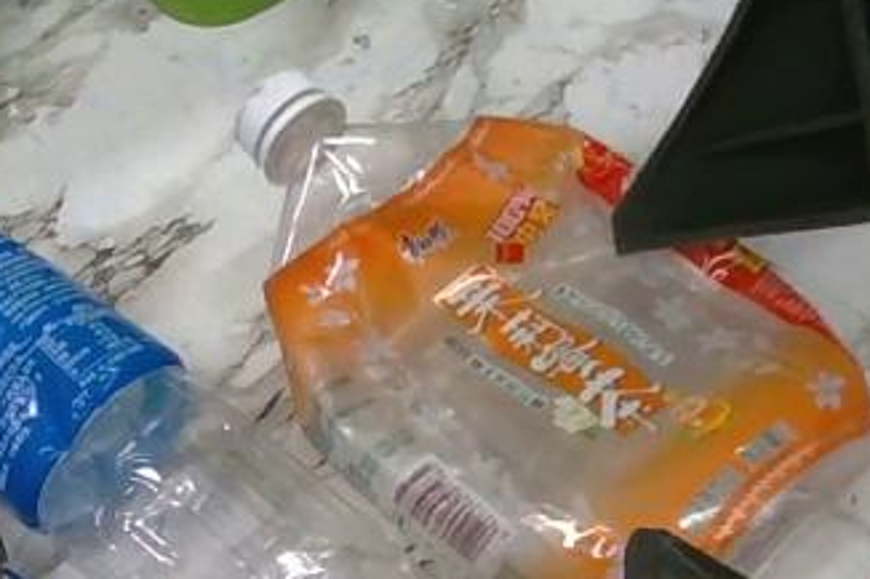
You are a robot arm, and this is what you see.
Prompt: Scanning the gripper right-to-left across the camera view, does it line up with the bottle @ (116,454) before or after crossing where it is now?
Response: After.

Prompt: In the camera view, is neither 'the gripper is left of the bottle @ (116,454)' nor 'the bottle @ (116,454) is right of the gripper' false?
Response: No.

